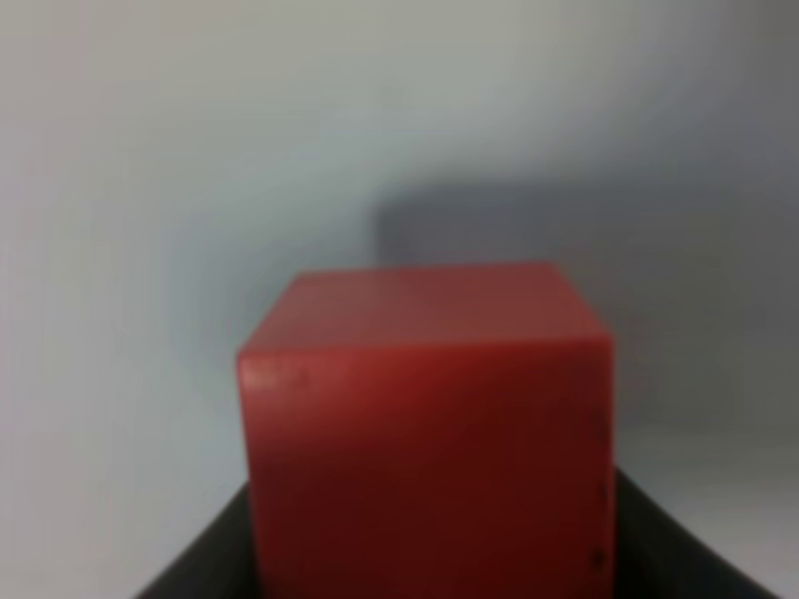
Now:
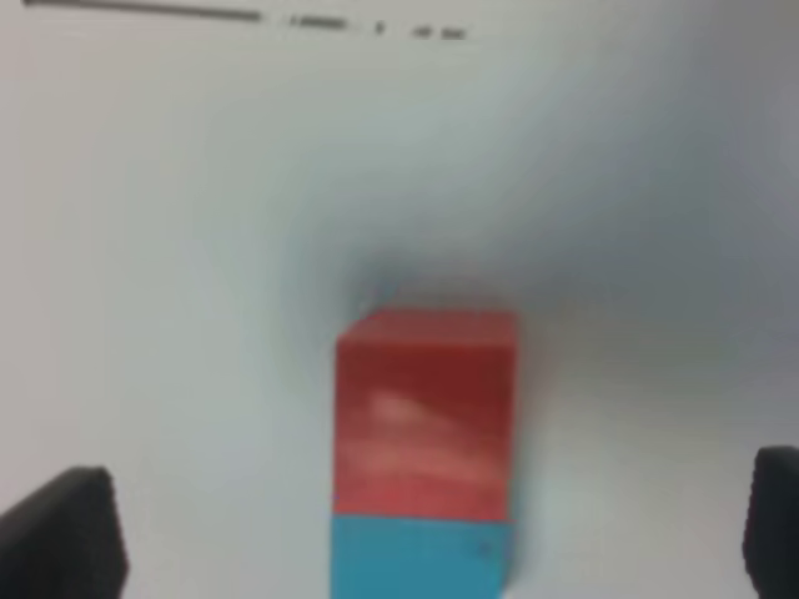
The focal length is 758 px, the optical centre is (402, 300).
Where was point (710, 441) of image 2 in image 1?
out of view
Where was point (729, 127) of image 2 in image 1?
out of view
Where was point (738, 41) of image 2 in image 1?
out of view
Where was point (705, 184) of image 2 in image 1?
out of view
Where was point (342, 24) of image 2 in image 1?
out of view
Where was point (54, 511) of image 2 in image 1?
on the gripper
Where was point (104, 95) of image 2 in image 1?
out of view
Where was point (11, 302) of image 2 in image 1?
out of view
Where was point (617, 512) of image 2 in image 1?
out of view
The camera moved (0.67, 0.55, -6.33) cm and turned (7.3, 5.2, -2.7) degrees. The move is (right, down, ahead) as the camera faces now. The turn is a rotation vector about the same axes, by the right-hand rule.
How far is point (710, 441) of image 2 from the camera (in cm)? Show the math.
In image 1: out of view, so can't triangulate
Estimated depth ≈ 19.6 cm
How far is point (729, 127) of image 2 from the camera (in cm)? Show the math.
In image 1: out of view, so can't triangulate
Estimated depth ≈ 18.2 cm
